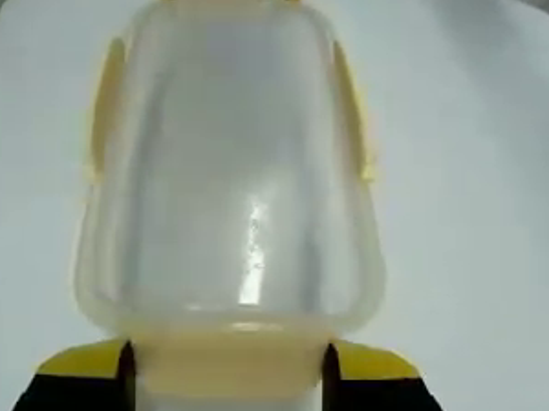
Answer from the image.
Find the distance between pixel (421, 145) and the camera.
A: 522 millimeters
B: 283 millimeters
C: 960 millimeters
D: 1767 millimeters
B

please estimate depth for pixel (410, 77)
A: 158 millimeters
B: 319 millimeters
B

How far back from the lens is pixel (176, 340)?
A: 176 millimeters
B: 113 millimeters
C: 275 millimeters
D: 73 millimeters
B

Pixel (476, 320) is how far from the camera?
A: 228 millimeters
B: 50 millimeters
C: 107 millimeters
A

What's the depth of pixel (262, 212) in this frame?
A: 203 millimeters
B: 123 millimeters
A

